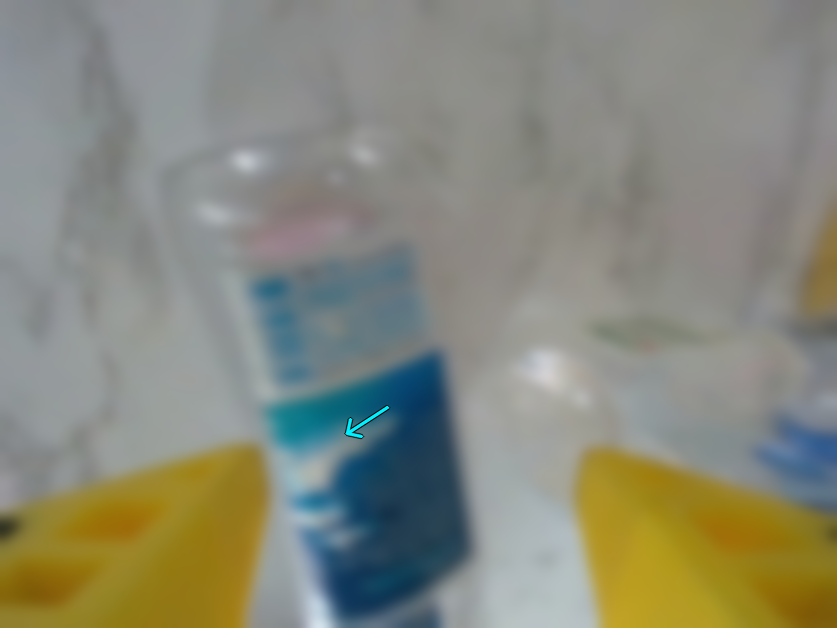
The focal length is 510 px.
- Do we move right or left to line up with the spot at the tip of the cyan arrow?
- Left
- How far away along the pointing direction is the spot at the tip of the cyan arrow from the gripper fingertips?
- ~0.6 inches
